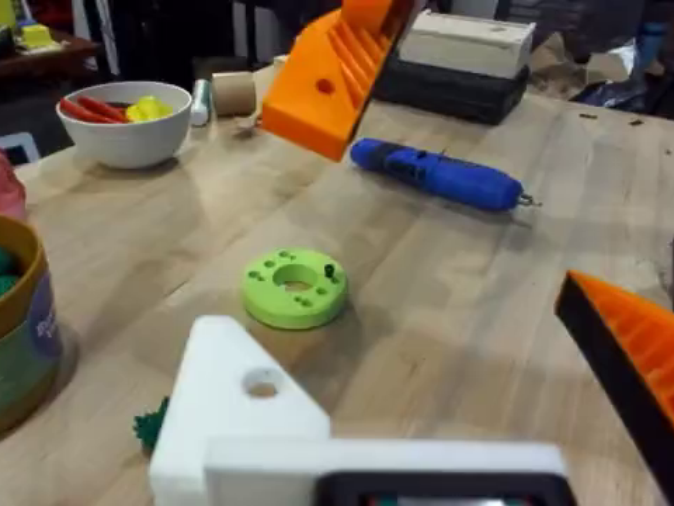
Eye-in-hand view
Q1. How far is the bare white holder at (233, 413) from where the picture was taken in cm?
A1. 13.1 cm

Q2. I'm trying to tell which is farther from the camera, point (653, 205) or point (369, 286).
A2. Point (653, 205)

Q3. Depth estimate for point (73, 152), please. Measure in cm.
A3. 64.4 cm

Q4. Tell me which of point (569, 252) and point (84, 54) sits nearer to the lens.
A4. Point (569, 252)

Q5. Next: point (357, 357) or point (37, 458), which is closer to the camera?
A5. Point (37, 458)

